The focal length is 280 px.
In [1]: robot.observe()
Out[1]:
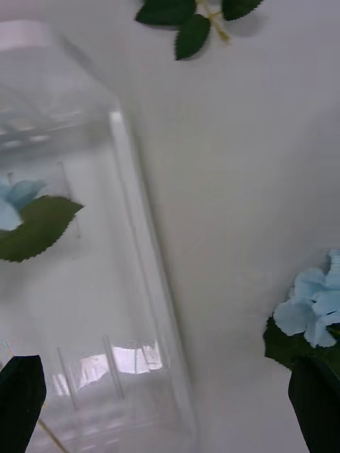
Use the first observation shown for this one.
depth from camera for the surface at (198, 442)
I'd say 12.4 in.

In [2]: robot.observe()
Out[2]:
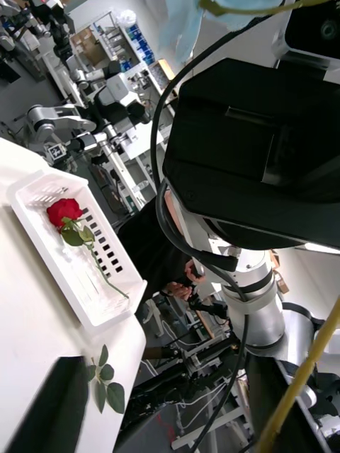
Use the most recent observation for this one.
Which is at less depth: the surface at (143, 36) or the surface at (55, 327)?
The surface at (55, 327) is in front.

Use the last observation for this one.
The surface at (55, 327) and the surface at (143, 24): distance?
272.5 in

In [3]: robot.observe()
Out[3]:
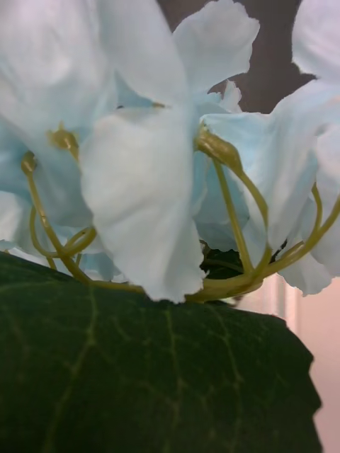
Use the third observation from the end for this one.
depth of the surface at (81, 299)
Looks like 11.2 in.

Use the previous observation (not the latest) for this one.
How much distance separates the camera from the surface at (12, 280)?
18.9 in.

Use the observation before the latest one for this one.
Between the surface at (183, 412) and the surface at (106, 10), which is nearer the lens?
The surface at (183, 412).

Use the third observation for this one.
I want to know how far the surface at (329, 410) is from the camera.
Estimated at 13.2 in.

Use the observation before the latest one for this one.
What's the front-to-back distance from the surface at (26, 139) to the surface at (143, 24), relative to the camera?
Roughly 147.4 in farther from the camera.

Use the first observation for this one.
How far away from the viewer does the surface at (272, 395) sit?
About 12.4 in.

